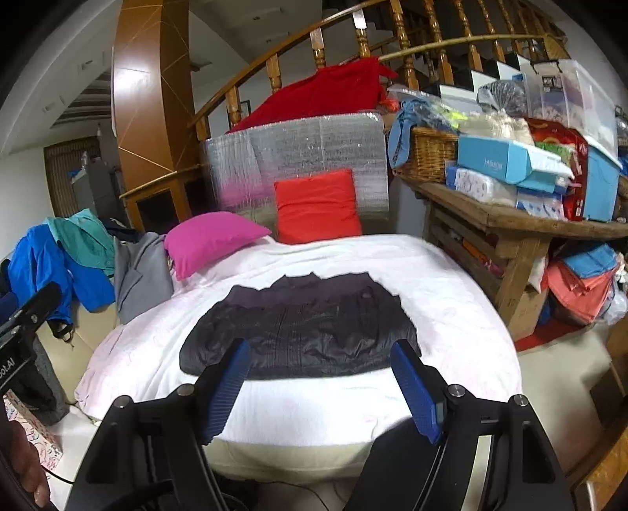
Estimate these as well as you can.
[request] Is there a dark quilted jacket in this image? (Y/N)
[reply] Y
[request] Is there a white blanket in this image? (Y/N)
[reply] Y
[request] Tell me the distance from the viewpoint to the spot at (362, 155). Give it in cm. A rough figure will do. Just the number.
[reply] 111
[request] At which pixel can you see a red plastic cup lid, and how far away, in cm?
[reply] not visible
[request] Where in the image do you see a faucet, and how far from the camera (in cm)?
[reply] faucet not visible
